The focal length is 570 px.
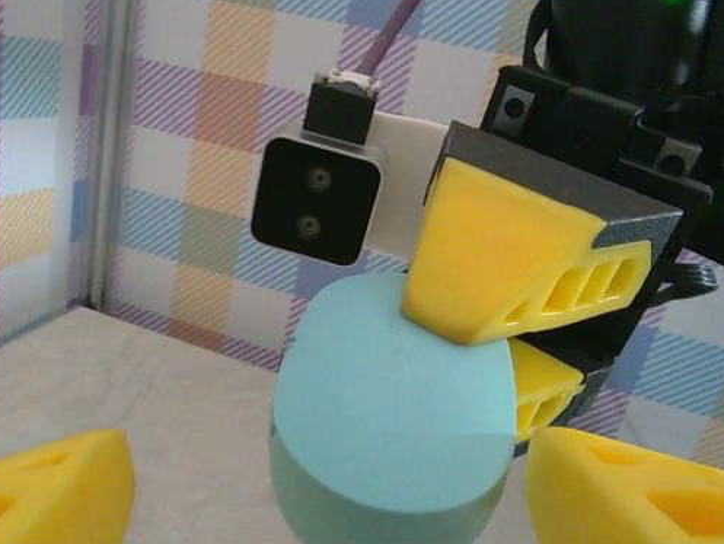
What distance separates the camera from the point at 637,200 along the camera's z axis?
125 millimetres

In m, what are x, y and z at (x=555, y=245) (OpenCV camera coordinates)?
(0.035, -0.005, 0.107)

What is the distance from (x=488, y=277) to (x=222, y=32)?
2.261ft

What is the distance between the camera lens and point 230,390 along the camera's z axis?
2.178 ft

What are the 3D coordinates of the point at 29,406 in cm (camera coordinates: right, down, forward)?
(-33.2, 13.4, 55.4)

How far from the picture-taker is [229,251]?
0.778m

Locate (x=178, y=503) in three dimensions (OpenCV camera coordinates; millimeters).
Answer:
(-158, 199, 489)

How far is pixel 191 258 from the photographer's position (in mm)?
793

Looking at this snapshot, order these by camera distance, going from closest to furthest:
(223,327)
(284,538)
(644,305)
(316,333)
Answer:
(316,333), (644,305), (284,538), (223,327)

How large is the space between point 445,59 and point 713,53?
0.465 meters

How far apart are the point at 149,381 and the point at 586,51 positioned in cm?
57.6

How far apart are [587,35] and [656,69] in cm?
2.7

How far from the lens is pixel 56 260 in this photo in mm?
736

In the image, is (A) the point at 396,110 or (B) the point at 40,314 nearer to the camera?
(A) the point at 396,110

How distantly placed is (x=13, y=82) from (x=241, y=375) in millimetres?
420

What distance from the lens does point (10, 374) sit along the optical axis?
23.37 inches

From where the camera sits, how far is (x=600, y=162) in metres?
0.158

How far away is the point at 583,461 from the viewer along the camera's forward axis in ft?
0.264

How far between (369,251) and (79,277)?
41.7 cm

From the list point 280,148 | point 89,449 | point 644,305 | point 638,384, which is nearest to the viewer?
point 89,449

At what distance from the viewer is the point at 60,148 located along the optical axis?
2.252 feet

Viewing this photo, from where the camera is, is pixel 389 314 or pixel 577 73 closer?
pixel 389 314

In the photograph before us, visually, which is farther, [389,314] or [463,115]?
[463,115]
